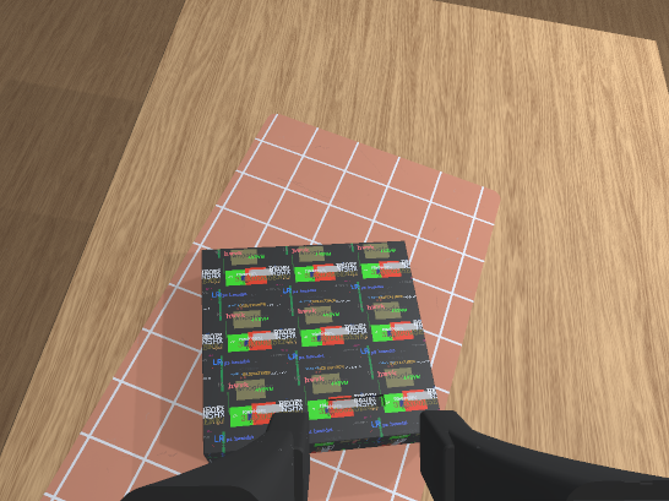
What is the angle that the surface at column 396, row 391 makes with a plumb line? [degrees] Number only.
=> 90
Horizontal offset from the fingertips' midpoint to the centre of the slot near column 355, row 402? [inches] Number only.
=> 3
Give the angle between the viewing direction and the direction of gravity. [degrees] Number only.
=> 32
